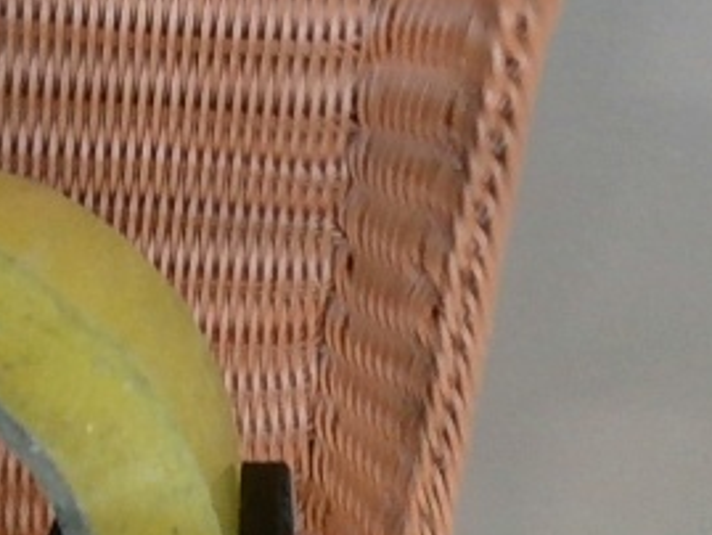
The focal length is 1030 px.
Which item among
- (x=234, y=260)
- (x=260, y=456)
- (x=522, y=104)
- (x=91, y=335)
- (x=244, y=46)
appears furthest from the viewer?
(x=260, y=456)

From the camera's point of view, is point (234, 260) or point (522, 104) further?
point (234, 260)

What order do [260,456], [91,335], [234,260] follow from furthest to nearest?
[260,456] > [234,260] > [91,335]

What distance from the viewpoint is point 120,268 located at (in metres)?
0.144

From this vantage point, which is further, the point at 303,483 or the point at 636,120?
the point at 303,483

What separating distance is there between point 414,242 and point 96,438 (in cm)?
21.2

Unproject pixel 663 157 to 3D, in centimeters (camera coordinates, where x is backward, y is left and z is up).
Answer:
(-36.8, -10.6, 3.9)

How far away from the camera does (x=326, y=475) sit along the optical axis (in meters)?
0.392

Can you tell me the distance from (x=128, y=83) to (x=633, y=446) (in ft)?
0.789

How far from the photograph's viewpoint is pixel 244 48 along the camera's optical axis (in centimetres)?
32.4

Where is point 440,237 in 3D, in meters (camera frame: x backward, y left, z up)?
(-0.313, -0.025, 0.010)

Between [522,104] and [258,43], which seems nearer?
[522,104]

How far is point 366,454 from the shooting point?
37.0 cm

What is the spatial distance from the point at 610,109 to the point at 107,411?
0.905 ft

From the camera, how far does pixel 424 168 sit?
1.028 feet

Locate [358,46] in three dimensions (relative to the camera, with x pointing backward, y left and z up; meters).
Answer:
(-0.332, -0.001, 0.072)

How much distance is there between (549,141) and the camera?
35.9 centimetres

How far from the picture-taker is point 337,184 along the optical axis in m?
0.348

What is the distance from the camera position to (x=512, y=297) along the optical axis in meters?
0.383

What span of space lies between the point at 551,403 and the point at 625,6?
5.98 inches

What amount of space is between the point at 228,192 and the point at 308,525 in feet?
0.458

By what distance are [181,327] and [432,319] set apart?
179 millimetres

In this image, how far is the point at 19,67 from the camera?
0.315 metres
